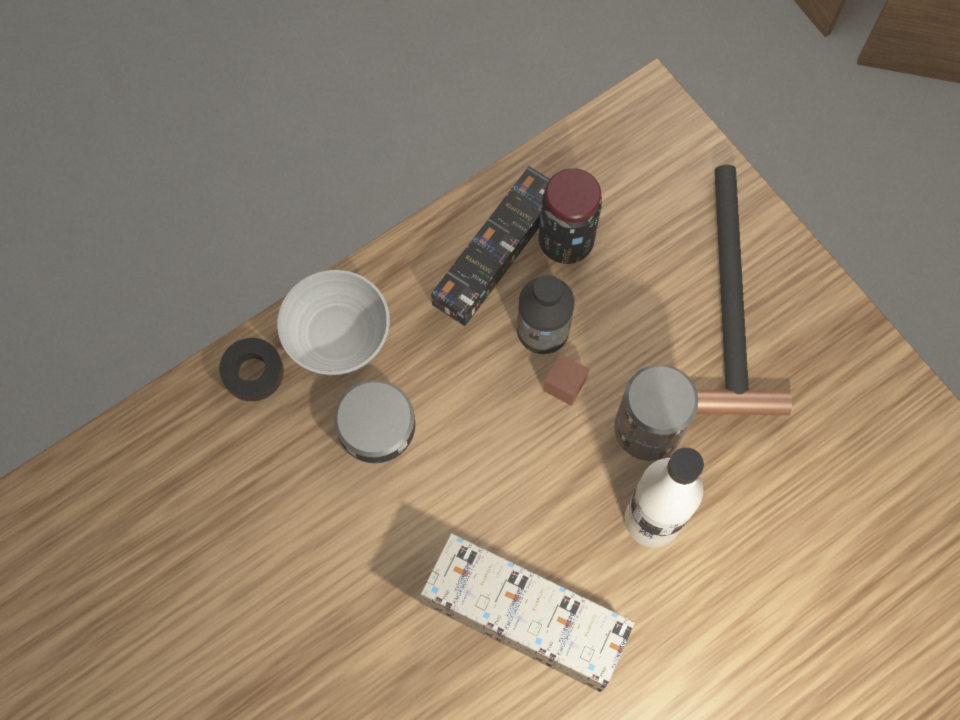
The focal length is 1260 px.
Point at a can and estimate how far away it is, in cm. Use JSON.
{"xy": [655, 412], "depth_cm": 125.6}
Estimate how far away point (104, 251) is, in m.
2.34
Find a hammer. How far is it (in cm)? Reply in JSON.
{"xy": [735, 318], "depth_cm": 138.0}
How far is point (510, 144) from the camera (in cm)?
240.9
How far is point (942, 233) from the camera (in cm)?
234.7
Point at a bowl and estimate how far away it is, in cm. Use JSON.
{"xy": [333, 322], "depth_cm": 140.2}
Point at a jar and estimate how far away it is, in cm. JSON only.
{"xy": [569, 216], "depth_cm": 131.8}
